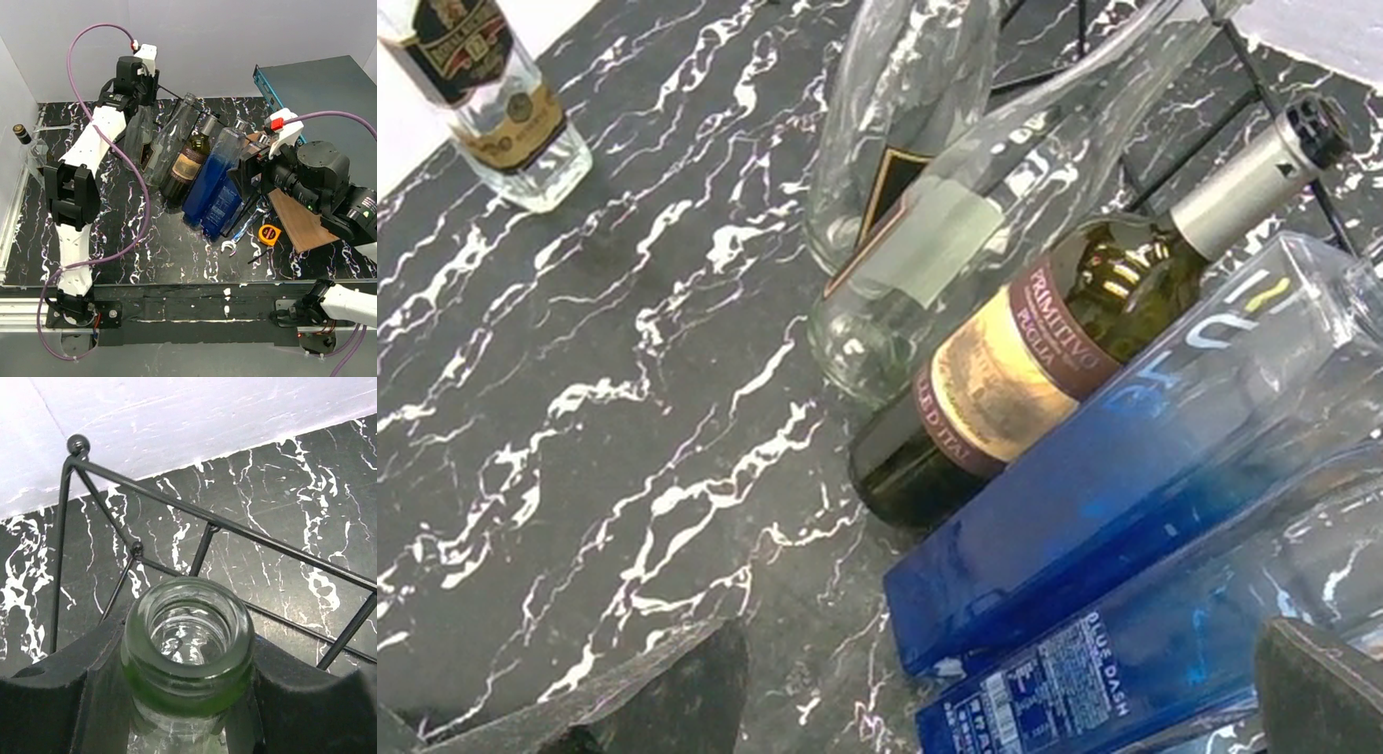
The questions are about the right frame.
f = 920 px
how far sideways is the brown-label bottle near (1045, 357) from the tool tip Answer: 2 cm right
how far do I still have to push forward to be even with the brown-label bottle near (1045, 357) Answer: 23 cm
